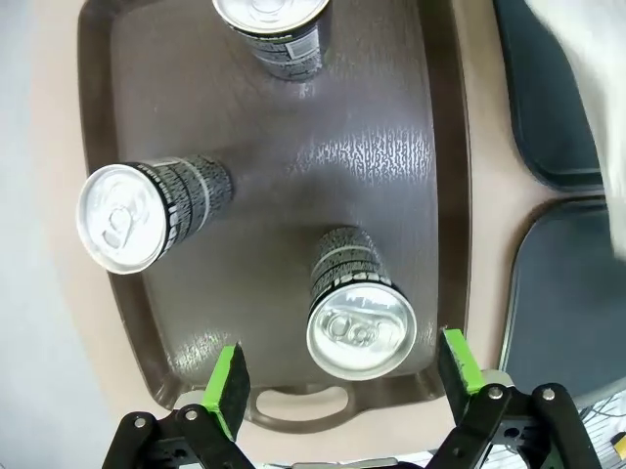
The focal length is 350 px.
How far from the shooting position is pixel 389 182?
25.7cm

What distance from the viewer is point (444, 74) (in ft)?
0.741

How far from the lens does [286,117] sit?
24.5 cm

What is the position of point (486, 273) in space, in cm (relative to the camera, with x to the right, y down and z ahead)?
(14.9, 2.9, 27.8)

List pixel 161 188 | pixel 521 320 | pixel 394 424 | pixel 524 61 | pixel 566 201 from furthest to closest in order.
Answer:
pixel 394 424 > pixel 521 320 > pixel 566 201 > pixel 524 61 > pixel 161 188

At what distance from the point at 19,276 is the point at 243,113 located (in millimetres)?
309

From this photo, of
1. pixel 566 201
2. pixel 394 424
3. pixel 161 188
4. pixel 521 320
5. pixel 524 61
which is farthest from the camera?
pixel 394 424

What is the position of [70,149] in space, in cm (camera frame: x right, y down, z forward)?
(-21.3, -8.0, 25.5)

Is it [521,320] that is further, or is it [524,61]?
[521,320]

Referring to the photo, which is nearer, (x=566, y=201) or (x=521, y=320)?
(x=566, y=201)

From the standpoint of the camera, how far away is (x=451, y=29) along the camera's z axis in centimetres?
20.7

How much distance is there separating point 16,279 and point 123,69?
0.264 meters

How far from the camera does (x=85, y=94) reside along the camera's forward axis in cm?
22.1

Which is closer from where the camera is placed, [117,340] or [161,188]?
[161,188]

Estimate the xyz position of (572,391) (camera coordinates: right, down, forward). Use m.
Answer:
(0.316, 0.184, 0.319)

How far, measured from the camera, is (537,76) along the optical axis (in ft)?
0.746

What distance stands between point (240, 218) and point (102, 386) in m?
0.266

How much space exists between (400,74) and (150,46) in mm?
195

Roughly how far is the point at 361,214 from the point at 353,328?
0.400 feet

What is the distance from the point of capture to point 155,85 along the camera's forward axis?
0.239 meters

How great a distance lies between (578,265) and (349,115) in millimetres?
257

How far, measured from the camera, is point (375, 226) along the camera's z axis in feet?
0.874

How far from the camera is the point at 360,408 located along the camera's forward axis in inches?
11.42
